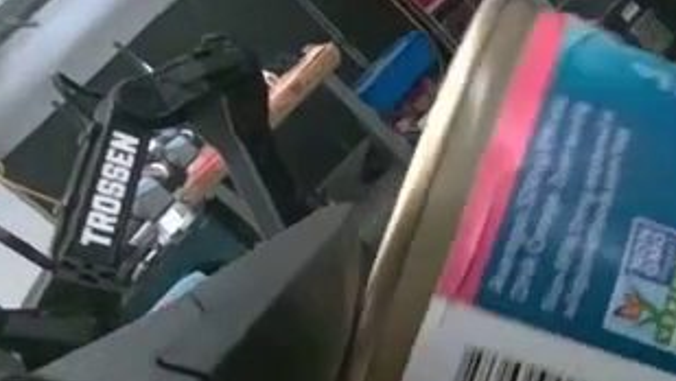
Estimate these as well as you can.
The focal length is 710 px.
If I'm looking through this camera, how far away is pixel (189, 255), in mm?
Its depth is about 2718 mm.
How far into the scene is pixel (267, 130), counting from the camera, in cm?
Its depth is about 63.3 cm.
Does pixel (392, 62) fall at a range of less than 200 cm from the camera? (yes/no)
No.
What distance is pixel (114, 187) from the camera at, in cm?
That's 54.8 cm.
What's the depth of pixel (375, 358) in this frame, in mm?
Somewhere near 80 mm.
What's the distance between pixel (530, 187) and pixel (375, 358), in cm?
I'd say 2.5 cm.
